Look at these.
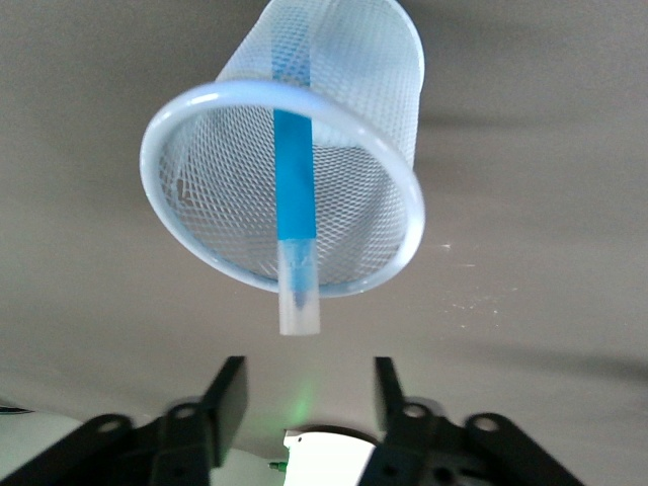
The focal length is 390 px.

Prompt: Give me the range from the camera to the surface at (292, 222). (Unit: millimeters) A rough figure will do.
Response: 137 mm

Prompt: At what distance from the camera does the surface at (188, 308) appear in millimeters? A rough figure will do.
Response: 393 mm

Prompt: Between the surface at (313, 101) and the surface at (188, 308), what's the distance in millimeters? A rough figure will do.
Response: 348 mm

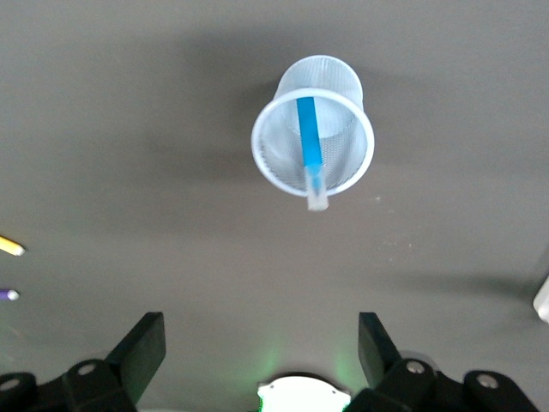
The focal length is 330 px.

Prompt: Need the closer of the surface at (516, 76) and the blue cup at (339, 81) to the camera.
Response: the blue cup at (339, 81)

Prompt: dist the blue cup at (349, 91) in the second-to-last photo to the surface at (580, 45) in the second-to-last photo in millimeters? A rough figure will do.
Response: 127 mm

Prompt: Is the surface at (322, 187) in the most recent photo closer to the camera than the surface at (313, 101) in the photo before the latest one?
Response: no

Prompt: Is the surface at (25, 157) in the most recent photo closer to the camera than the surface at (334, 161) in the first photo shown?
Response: no

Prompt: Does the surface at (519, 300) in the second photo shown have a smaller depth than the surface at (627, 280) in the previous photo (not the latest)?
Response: no

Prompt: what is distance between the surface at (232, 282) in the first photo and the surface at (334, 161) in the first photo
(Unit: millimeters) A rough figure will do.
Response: 188 mm

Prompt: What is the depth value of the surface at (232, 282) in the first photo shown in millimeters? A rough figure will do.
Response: 344 mm

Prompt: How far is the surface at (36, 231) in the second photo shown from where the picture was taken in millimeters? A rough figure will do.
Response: 499 mm

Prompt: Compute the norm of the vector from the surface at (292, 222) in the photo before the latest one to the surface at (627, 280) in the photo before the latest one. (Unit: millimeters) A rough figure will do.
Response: 246 mm

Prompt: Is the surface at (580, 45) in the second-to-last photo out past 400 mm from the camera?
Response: no

